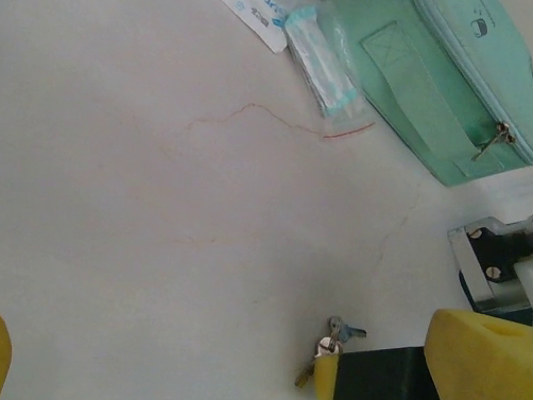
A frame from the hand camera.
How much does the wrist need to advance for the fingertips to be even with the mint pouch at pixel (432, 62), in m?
0.277
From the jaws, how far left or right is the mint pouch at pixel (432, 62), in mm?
178 to the right
